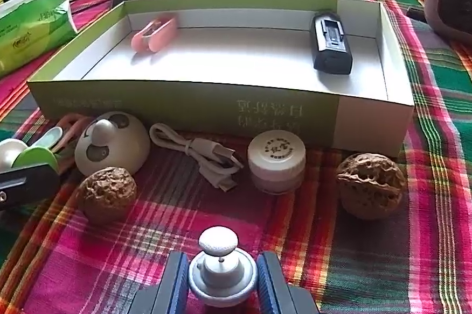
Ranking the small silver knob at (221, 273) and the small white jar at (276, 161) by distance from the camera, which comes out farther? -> Between the small silver knob at (221, 273) and the small white jar at (276, 161), the one lying at greater depth is the small white jar.
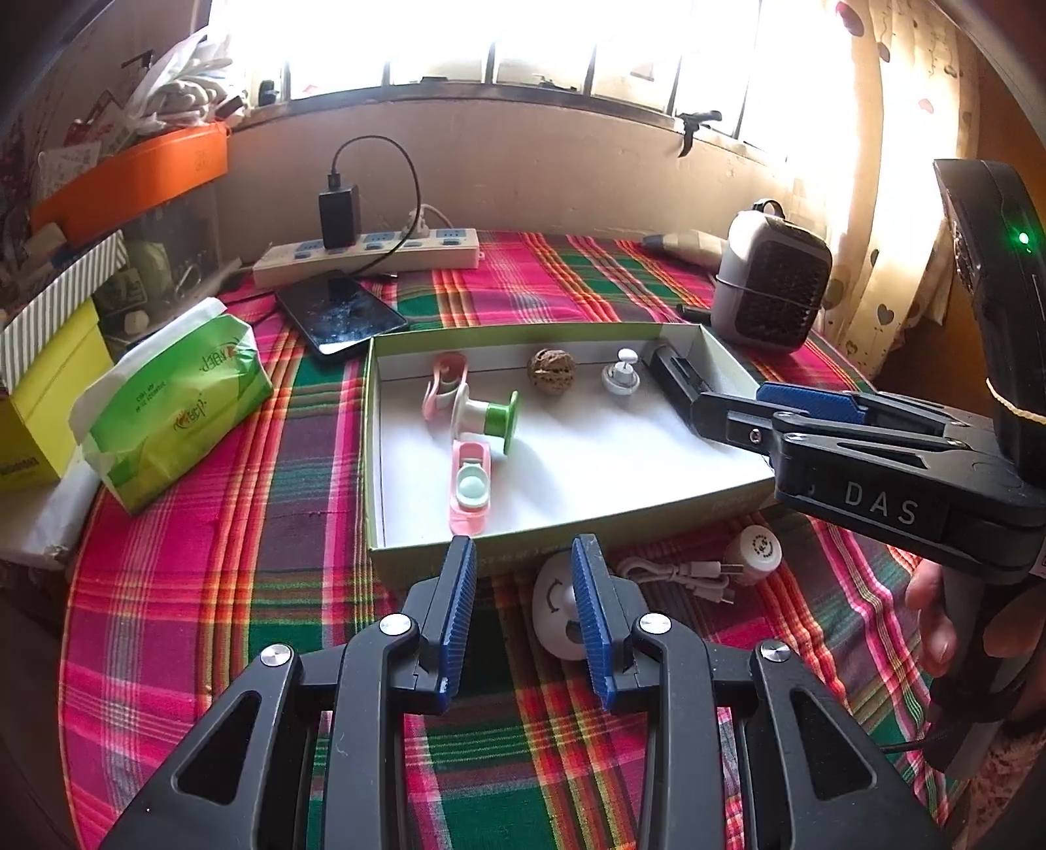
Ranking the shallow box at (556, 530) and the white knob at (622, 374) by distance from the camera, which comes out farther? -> Between the shallow box at (556, 530) and the white knob at (622, 374), the one lying at greater depth is the white knob.
